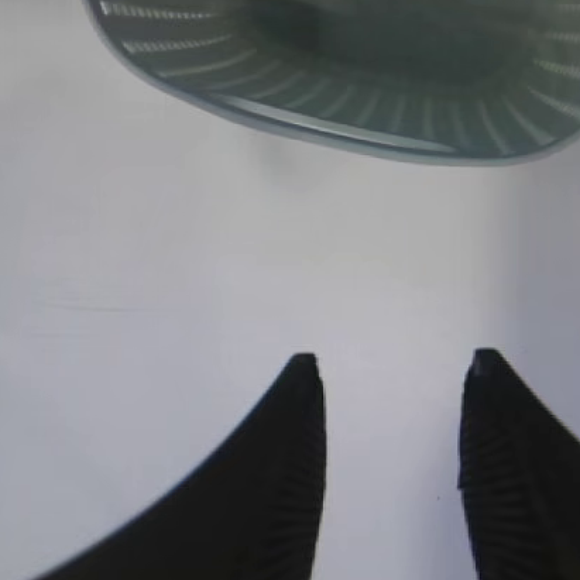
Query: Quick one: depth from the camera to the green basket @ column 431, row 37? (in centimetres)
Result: 26.6 cm
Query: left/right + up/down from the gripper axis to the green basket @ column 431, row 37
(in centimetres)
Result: Right 2.0 cm, up 2.9 cm
